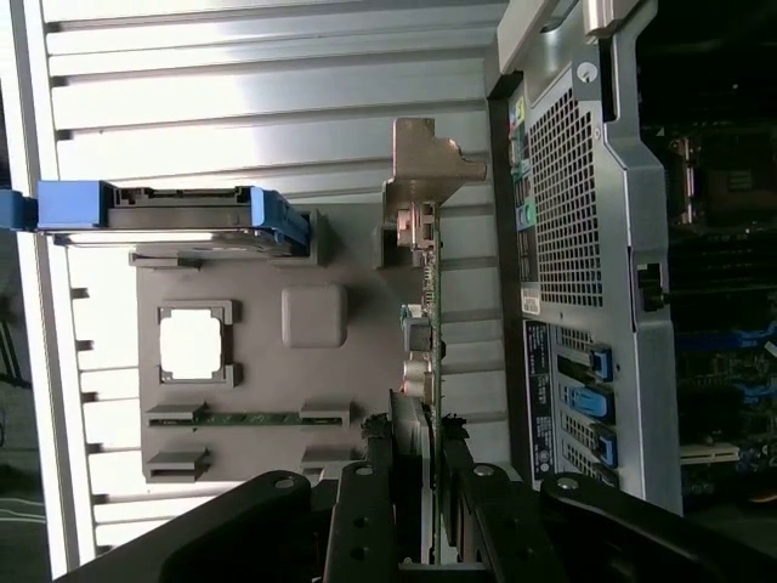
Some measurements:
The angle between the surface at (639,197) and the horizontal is 1°.
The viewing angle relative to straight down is 2°.
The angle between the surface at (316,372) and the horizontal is 0°.
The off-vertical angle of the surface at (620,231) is 4°.
